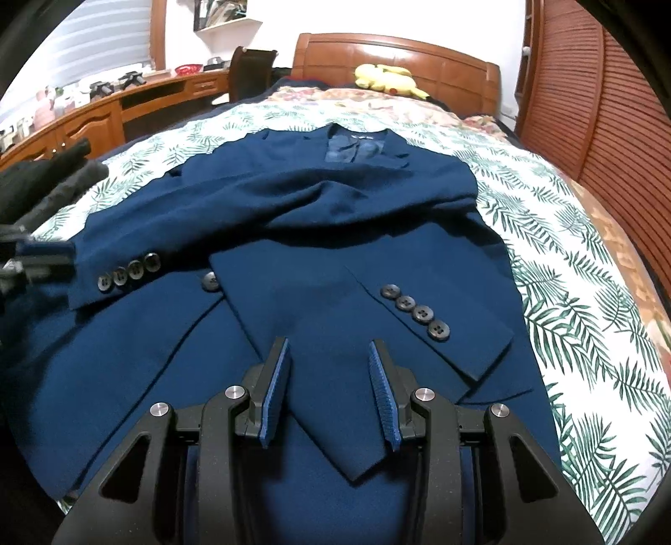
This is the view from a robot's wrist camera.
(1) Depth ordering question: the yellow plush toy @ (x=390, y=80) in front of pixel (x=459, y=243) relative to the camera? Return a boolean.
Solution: False
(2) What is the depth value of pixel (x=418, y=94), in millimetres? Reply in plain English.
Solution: The z-distance from the camera to pixel (x=418, y=94) is 1198 mm.
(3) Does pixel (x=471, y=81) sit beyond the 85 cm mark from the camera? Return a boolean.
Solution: True
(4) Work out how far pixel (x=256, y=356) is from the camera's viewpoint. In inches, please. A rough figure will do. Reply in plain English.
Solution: Pixel (x=256, y=356) sits 5 in from the camera.
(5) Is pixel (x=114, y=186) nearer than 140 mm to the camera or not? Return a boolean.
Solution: False
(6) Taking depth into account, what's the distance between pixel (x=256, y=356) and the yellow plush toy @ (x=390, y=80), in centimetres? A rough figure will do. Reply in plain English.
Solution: The distance separating pixel (x=256, y=356) and the yellow plush toy @ (x=390, y=80) is roughly 168 cm.
